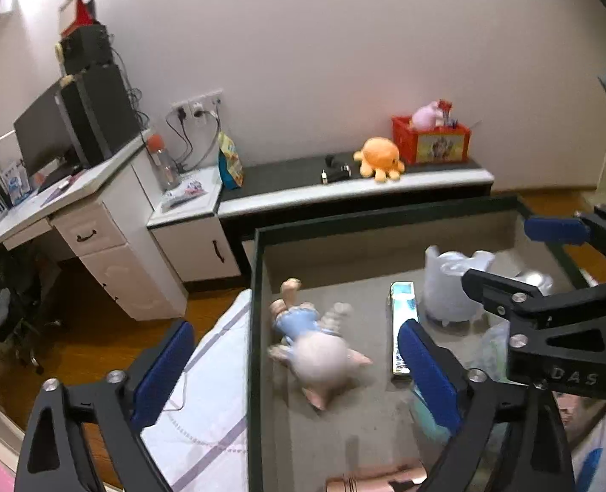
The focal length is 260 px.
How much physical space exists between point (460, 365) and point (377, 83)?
1188 millimetres

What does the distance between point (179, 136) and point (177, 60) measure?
0.354 m

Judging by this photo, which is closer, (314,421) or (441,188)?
(314,421)

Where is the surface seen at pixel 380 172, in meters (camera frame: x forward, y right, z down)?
(0.923, 0.289, -0.275)

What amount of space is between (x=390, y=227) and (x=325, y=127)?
1.002 metres

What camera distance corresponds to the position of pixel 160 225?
34.76 inches

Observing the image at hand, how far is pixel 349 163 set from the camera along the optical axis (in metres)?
1.059

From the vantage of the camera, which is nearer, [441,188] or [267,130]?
[441,188]

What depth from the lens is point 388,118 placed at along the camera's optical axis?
1.065 meters

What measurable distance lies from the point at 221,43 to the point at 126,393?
3.774 feet

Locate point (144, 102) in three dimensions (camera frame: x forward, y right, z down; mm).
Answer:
(879, -699, -644)

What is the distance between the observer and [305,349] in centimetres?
15.0

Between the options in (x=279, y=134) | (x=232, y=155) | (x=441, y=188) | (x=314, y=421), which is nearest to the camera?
(x=314, y=421)

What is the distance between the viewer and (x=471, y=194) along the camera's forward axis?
0.935 metres

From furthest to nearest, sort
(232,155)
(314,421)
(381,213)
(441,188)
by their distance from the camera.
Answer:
(232,155), (441,188), (381,213), (314,421)

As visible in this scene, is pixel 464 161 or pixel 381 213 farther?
pixel 464 161

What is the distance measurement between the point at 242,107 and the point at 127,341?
120.5 cm

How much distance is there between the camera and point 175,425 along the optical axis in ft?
0.479

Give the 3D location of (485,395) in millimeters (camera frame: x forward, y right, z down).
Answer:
(55, 56, 45)

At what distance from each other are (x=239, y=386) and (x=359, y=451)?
9.9 cm

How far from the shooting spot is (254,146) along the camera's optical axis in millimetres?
1110

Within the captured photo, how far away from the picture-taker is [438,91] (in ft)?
3.190

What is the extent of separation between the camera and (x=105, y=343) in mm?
987
